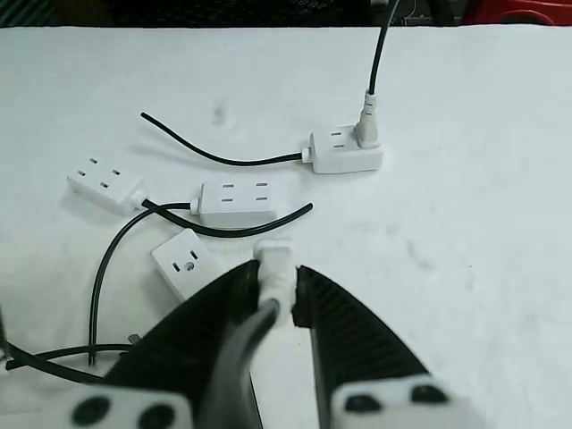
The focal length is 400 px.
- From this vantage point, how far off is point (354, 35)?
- approx. 388 millimeters
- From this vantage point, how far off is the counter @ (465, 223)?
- approx. 256 millimeters
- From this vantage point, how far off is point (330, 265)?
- approx. 247 millimeters
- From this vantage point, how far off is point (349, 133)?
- approx. 283 millimeters
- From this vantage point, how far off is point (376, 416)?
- approx. 73 millimeters
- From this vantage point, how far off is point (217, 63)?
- approx. 372 millimeters
